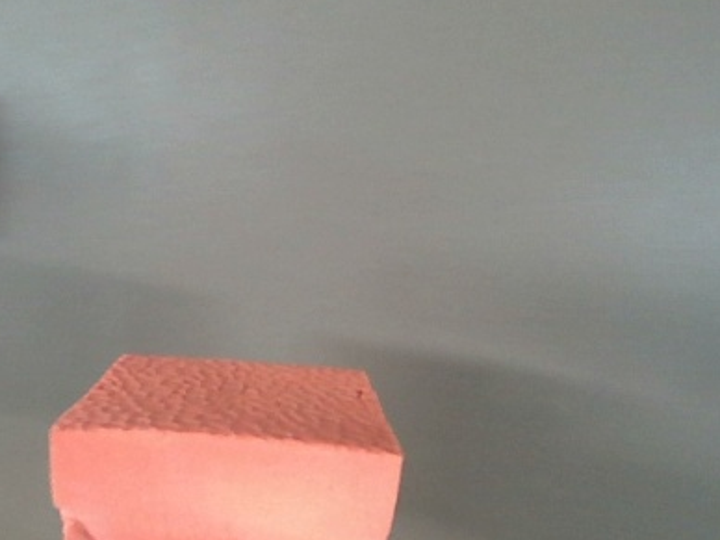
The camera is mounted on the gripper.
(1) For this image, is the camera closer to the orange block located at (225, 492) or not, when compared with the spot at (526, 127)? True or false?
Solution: true
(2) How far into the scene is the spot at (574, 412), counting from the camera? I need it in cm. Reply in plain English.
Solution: Roughly 30.5 cm.
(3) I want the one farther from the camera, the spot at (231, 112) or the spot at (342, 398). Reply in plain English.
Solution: The spot at (231, 112), I'd say.
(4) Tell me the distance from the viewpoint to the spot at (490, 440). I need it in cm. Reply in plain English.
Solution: I'd say 30.7 cm.
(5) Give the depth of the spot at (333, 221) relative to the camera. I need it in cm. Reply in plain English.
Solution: It's roughly 30.0 cm from the lens.
